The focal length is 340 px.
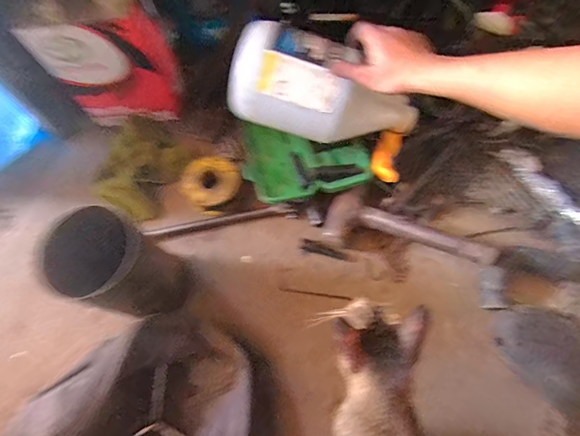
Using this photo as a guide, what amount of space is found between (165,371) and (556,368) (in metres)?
0.539

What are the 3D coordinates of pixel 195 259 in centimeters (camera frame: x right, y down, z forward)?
(-16.4, 7.2, 59.5)

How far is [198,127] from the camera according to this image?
26.99 inches

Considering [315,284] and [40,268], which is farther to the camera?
[315,284]

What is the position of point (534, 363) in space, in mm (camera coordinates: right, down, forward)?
(338, 201, 474)

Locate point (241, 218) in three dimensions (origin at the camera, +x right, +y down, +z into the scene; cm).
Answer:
(-9.0, 0.0, 63.4)

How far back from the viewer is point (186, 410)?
1.582 ft

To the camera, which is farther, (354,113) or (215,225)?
(215,225)

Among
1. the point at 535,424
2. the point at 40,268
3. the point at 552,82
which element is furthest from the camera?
the point at 535,424

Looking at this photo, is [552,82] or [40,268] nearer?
[552,82]

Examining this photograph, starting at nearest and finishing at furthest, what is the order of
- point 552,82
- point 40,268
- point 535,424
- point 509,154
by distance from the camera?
point 552,82
point 40,268
point 535,424
point 509,154

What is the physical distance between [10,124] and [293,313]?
2.046 feet

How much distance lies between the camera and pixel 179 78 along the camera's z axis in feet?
2.129

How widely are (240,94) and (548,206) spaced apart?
1.809ft

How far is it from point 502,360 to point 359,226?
0.289m

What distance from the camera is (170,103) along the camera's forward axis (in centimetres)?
66.1

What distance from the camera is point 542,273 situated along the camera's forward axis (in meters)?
0.542

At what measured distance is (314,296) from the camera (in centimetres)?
57.2

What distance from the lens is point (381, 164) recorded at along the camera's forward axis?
1.938ft

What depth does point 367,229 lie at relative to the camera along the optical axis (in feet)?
1.928

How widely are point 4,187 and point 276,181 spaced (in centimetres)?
53.4

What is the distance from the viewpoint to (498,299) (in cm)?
53.1

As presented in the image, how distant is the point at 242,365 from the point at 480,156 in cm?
55.2
